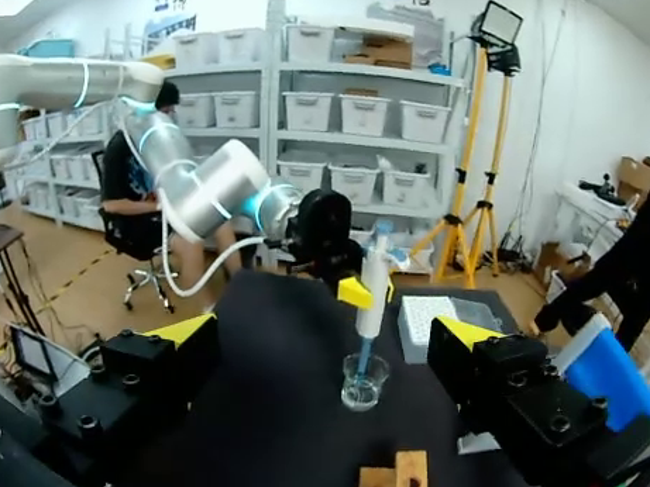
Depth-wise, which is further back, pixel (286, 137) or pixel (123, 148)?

pixel (286, 137)

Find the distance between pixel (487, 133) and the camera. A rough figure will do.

about 193 cm

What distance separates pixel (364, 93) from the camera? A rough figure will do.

about 167 cm

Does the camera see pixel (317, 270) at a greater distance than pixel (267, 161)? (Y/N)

N

